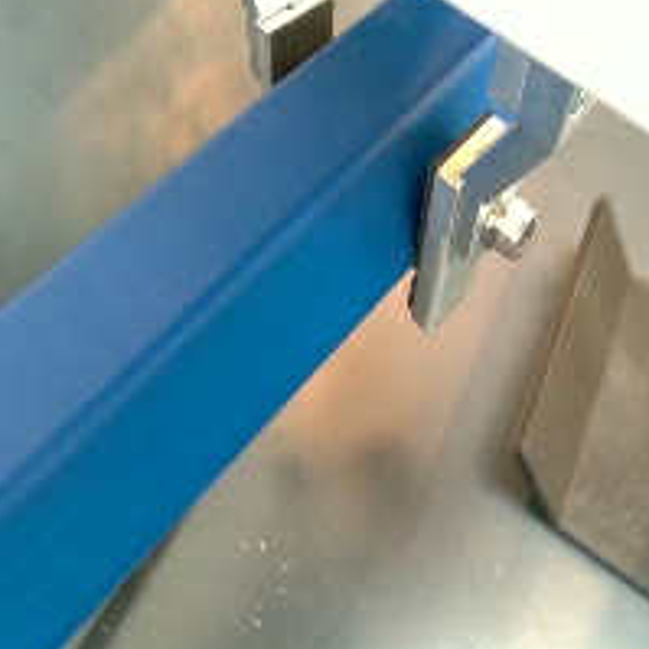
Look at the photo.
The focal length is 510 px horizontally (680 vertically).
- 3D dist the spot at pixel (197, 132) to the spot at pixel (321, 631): 18 cm
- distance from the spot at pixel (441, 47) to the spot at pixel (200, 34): 15 cm
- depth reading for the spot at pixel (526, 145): 12 cm
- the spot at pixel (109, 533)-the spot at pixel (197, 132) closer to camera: the spot at pixel (109, 533)
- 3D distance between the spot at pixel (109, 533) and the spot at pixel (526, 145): 11 cm
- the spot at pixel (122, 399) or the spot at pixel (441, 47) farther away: the spot at pixel (441, 47)
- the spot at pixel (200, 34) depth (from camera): 25 cm
